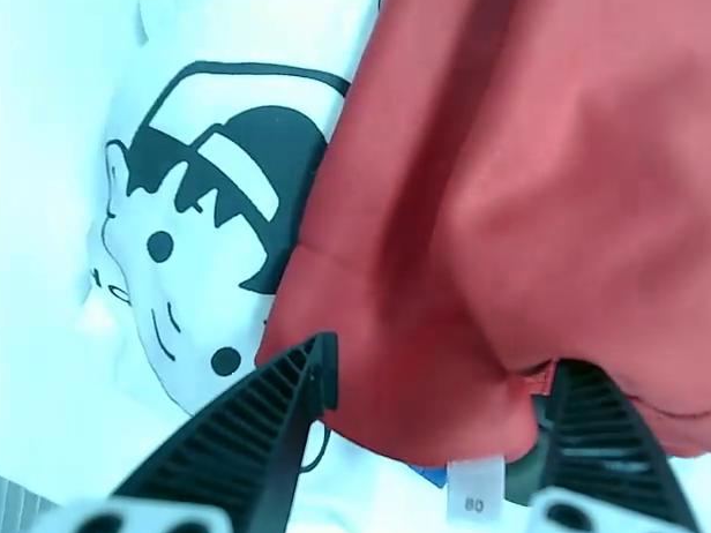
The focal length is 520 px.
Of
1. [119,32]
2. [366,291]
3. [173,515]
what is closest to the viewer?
[173,515]

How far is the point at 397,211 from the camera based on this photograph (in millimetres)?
175

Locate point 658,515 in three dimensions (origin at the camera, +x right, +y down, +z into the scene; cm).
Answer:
(4.4, 3.6, 7.5)

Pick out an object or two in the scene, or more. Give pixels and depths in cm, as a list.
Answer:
- white printed shirt (223,132): 19.8 cm

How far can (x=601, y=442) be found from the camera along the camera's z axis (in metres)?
0.090

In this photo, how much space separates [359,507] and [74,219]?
0.210 metres

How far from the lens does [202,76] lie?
0.202 m

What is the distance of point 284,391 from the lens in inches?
4.30

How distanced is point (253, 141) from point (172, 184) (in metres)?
0.038

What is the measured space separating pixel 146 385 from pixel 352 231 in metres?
0.170

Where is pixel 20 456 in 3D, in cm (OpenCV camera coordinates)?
(-19.8, 11.2, 30.9)

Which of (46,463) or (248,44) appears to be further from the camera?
(46,463)

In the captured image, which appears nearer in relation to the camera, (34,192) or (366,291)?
(366,291)

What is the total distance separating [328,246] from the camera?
181 millimetres

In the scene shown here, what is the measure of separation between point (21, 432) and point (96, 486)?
0.055 meters

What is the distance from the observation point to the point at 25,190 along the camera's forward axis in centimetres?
27.7

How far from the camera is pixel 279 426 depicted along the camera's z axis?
0.324ft

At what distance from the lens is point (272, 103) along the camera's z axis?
0.640 ft
